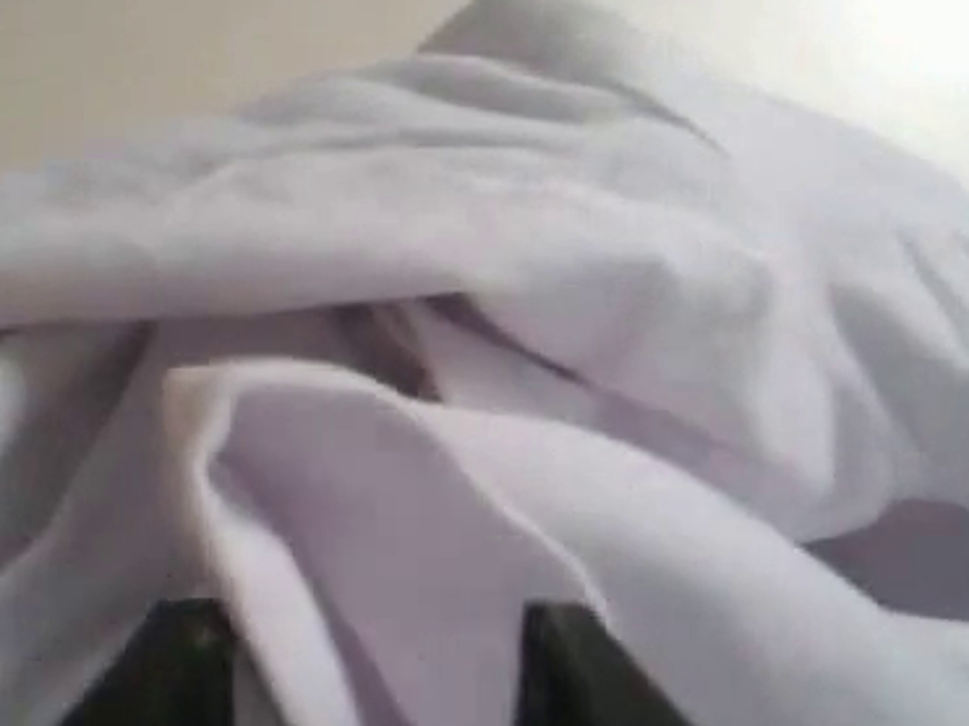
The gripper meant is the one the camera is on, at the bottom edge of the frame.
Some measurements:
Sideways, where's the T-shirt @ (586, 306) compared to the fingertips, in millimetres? 29 mm to the right, approximately.
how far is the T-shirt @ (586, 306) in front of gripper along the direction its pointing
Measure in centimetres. Estimated 7 cm.
